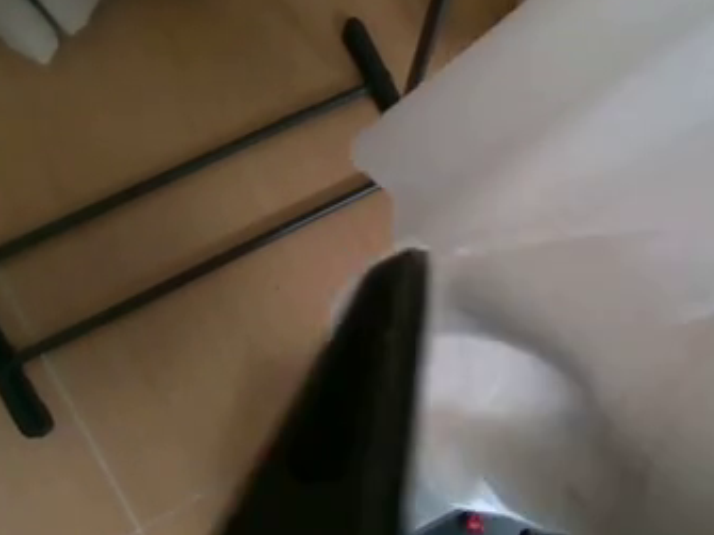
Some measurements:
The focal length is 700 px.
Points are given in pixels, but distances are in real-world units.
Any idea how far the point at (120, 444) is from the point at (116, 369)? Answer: About 0.4ft.
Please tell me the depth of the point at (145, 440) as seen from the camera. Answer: 3.9ft.
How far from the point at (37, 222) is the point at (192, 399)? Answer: Straight line: 1.3ft.
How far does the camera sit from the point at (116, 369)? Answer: It's 4.0ft away.
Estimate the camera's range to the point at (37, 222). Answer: About 4.1ft from the camera.
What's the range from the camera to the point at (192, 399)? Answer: Depth: 4.0ft.
